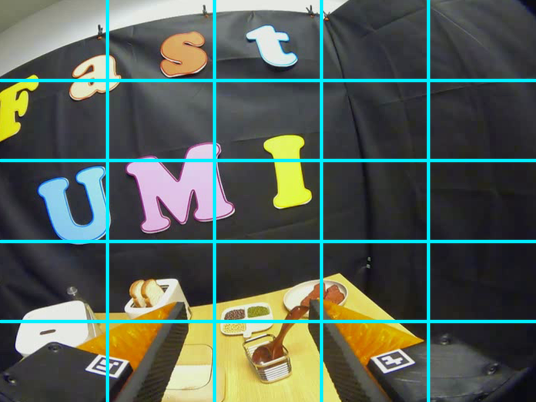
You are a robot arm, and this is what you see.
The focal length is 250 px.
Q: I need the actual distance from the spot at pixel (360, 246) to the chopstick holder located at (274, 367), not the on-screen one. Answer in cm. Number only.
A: 84.2
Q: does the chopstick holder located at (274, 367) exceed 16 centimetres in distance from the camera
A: yes
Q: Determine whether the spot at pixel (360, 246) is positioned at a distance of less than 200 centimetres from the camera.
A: yes
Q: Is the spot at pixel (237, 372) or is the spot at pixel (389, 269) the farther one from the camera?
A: spot at pixel (389, 269)
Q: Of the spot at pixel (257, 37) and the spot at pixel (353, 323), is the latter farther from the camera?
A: no
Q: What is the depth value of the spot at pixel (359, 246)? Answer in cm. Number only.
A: 109.7
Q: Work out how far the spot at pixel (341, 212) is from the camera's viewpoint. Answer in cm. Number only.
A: 105.1
